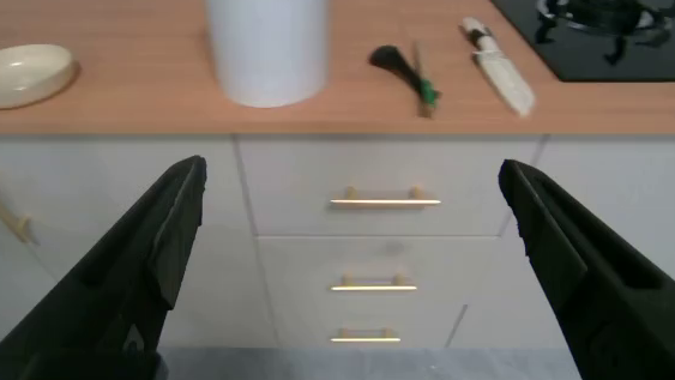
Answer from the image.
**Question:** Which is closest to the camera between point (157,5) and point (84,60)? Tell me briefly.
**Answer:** Going with point (84,60).

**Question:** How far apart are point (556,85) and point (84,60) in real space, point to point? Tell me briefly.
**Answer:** I'd say 64.4 centimeters.

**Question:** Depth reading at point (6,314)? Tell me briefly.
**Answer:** Around 90.1 centimeters.

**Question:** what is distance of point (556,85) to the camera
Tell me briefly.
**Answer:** 51.9 centimeters or so.

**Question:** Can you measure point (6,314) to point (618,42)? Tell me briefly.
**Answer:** Best guess: 133.7 centimeters.

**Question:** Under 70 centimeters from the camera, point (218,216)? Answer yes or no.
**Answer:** Yes.

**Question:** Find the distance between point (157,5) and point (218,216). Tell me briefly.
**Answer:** I get 41.2 centimeters.

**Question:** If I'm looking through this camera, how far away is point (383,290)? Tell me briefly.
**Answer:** Estimated at 74.5 centimeters.

